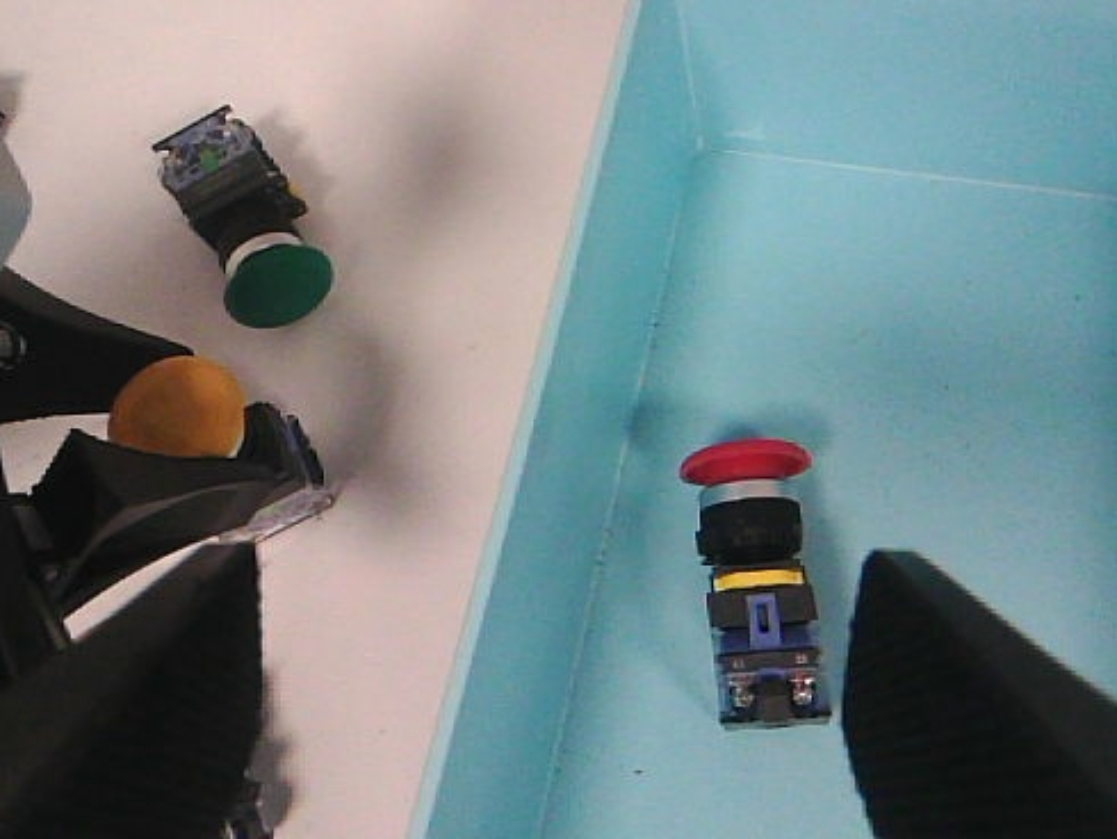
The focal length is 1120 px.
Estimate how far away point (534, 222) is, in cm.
41.1
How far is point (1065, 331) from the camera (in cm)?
36.0
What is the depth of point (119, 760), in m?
0.08
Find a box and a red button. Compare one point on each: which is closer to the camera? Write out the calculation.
Box: at (938, 217), depth ~ 38.0 cm
Red button: at (735, 461), depth ~ 32.8 cm
Depths: 32.8 < 38.0
Answer: red button
